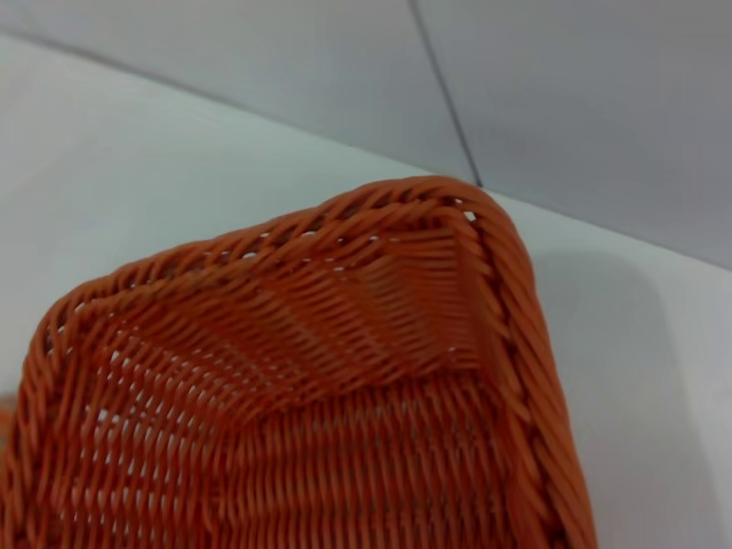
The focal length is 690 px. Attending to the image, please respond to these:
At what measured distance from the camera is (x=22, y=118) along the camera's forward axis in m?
0.548

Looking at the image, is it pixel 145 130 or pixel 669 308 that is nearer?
pixel 669 308

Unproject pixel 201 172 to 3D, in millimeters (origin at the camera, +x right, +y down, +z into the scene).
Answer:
(-107, -65, 434)

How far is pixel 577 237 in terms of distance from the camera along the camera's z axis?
322 millimetres

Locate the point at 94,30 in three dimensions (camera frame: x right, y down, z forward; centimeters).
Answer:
(-19.4, -17.1, 48.5)

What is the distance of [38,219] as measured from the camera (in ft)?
1.567

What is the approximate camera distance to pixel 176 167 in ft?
1.466

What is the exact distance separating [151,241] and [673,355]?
29.7 cm

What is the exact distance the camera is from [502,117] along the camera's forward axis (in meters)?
0.279

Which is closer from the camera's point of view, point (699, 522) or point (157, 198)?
point (699, 522)

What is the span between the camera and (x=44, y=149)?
51.6cm

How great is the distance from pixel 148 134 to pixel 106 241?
0.281 ft

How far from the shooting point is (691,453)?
26.8 cm

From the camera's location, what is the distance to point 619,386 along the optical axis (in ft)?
0.945

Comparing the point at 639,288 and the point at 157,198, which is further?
the point at 157,198

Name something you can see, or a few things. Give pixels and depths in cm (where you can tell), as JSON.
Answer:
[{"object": "basket", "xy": [343, 379]}, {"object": "counter", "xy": [136, 148], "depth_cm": 47.6}]

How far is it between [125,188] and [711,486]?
14.85 inches

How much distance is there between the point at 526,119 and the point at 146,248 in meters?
0.253
